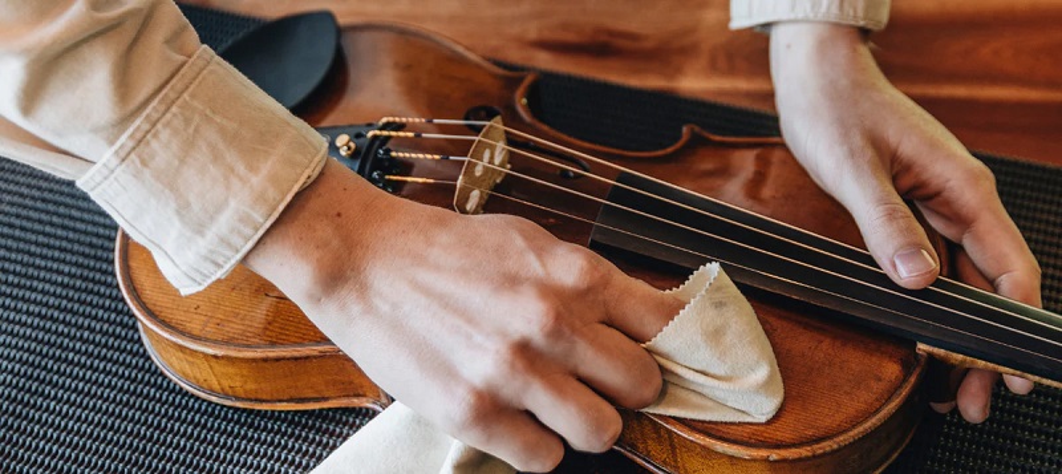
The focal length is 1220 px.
### Estimate the distance that separates the violin bridge at pixel <482, 169> and the violin chin rest at pixel <287, 55>. Answer in a sentence.
In the real scene, the violin bridge at pixel <482, 169> and the violin chin rest at pixel <287, 55> are separated by 14.6 cm, point to point.

### The shirt cuff at pixel <205, 171> is how far from the camera? Answer in a sentence.
The depth of the shirt cuff at pixel <205, 171> is 43.5 cm.

### Along the viewing direction, how far away is the violin chin rest at pixel <287, 55>? Answer in a sentence.
Measured from the camera, the violin chin rest at pixel <287, 55> is 60.6 cm away.

